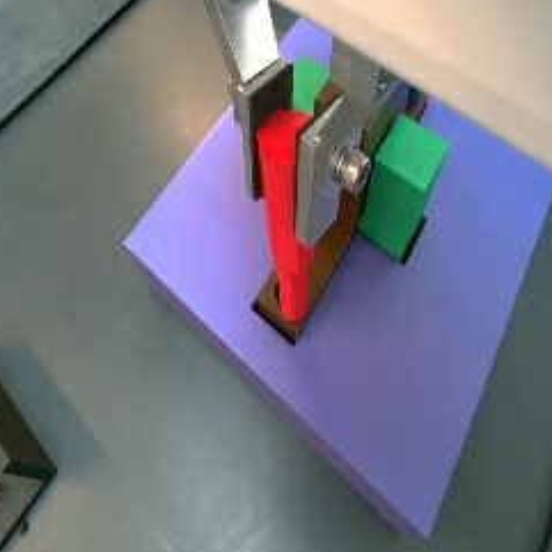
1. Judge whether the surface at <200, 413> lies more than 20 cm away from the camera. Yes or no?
Yes
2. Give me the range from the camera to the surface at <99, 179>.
The camera depth at the surface at <99, 179> is 34.1 cm.
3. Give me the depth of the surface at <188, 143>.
The surface at <188, 143> lies at roughly 35.0 cm from the camera.
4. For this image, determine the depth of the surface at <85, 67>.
The estimated depth of the surface at <85, 67> from the camera is 39.9 cm.
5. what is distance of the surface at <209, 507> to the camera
The surface at <209, 507> sits 23.7 cm from the camera.
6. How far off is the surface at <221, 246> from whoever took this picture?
The surface at <221, 246> has a depth from the camera of 24.4 cm.
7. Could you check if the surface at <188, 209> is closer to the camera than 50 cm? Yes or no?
Yes
